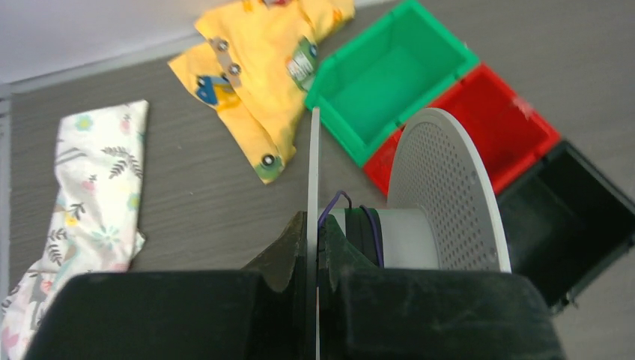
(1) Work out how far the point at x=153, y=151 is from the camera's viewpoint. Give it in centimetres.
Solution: 47.5
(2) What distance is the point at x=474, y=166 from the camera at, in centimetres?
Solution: 12.8
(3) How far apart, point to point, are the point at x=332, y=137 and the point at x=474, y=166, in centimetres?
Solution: 33.2
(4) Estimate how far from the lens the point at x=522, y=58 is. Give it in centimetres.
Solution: 45.0
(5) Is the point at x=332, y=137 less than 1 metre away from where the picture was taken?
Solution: Yes
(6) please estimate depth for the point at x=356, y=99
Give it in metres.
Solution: 0.457
